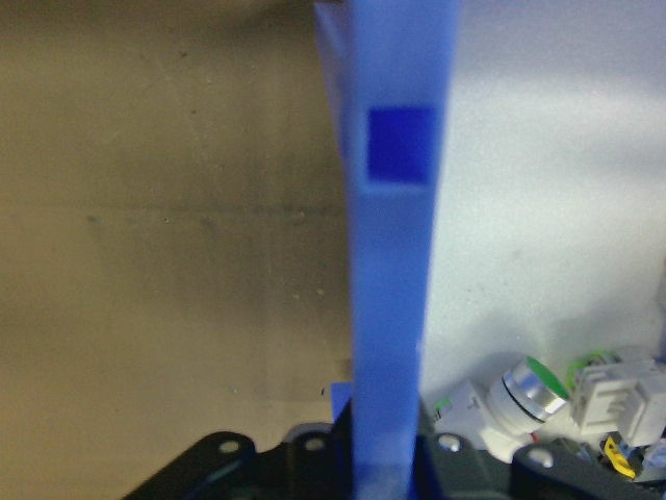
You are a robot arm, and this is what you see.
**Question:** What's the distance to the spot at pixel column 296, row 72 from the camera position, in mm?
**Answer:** 219

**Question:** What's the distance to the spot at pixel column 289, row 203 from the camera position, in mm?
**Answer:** 254

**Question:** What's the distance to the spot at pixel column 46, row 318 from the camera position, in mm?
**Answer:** 290

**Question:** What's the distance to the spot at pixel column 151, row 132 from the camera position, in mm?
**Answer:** 232

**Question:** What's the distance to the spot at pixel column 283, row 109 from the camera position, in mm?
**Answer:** 228

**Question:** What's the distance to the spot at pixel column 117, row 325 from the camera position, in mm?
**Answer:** 293

